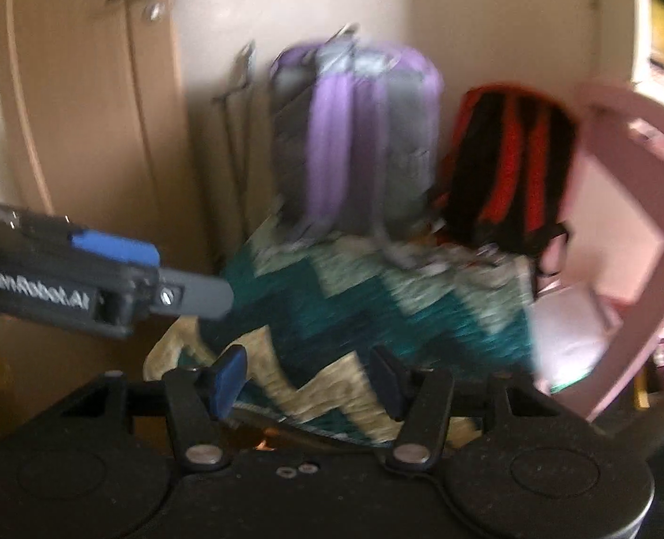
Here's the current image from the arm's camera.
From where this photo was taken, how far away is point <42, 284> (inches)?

Approximately 3.0 inches.

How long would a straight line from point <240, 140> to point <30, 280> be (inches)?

approx 33.4 inches

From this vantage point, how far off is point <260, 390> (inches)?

The depth is 21.8 inches.

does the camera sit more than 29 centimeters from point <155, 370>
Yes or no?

Yes

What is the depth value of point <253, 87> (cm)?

It's roughly 77.6 centimeters from the lens.

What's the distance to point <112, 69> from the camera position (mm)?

Depth: 697 millimeters.

